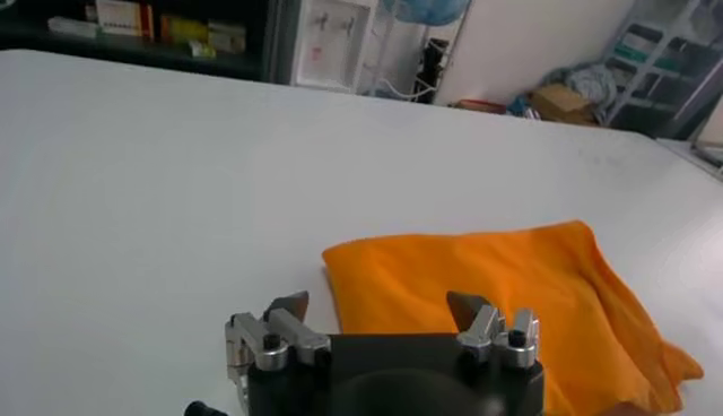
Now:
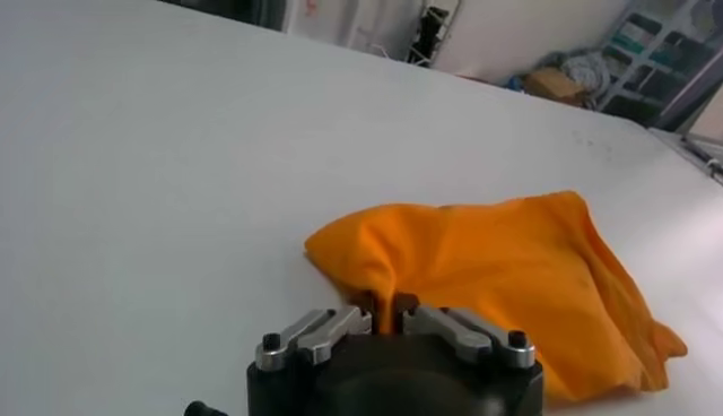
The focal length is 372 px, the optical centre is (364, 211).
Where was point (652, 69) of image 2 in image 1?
[659, 76]
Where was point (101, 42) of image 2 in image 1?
[138, 116]
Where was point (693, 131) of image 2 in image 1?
[702, 138]
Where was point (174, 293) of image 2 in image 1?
[217, 339]
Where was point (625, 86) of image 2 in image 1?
[633, 94]
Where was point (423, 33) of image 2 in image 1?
[426, 63]
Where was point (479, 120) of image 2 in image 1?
[483, 150]
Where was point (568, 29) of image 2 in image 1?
[569, 46]
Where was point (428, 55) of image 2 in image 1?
[433, 84]
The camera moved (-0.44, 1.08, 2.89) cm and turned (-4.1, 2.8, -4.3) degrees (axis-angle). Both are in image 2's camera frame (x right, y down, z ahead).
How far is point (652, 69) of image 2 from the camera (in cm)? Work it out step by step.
In image 1: (659, 76)
Lens distortion: small
With the camera's turn undone = (659, 76) rotated by (4.1, -2.8, 4.3) degrees = (648, 73)
Parallax in x = 648 - 652 = -4 px, too small to triangulate
Depth ≈ 235.5 cm
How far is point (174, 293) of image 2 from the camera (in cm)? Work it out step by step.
In image 1: (217, 339)
Lens distortion: small
With the camera's turn undone = (217, 339) rotated by (4.1, -2.8, 4.3) degrees = (191, 300)
Parallax in x = 191 - 174 = 17 px
Pixels from centre = 191 - 364 = -173 px
Depth = (focal length · move right - pixels from centre · move ahead) / parallax = (372 · (-0.44) - (-173) · 2.89) / 17 = (-163.68 - (-499.97)) / 17 = 336.29 / 17 = 19.8 cm
